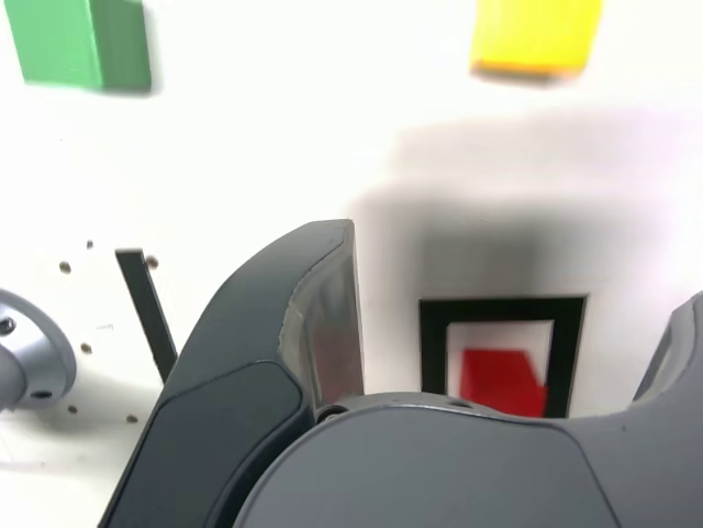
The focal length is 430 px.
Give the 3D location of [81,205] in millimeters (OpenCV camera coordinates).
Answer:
(-164, -37, 262)

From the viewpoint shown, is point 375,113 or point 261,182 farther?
point 261,182

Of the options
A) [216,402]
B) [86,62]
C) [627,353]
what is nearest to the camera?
[216,402]

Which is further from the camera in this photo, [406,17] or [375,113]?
[375,113]

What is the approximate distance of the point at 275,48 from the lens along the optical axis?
0.211m

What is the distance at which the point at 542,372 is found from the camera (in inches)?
10.76

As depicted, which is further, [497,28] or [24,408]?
[24,408]

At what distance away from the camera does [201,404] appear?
2.73 inches

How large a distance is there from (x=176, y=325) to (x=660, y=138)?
30.2cm

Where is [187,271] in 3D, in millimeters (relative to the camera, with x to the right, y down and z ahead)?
(-103, 4, 274)

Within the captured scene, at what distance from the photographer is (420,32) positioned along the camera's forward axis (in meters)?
0.200

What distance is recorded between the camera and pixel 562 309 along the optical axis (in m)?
0.253

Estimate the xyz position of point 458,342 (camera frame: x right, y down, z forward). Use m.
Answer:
(0.070, 0.049, 0.271)

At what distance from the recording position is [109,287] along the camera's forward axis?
11.30 inches

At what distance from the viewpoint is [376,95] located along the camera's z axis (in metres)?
0.214

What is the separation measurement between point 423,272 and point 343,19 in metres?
0.139

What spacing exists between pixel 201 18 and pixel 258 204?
0.317 feet

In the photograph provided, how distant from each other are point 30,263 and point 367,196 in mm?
234

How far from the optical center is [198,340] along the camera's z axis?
0.268 ft

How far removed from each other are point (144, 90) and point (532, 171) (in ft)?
0.685

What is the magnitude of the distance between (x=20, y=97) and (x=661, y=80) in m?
0.331

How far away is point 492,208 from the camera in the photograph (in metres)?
0.232

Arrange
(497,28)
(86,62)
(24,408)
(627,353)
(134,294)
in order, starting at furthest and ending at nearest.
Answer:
(24,408)
(134,294)
(627,353)
(86,62)
(497,28)
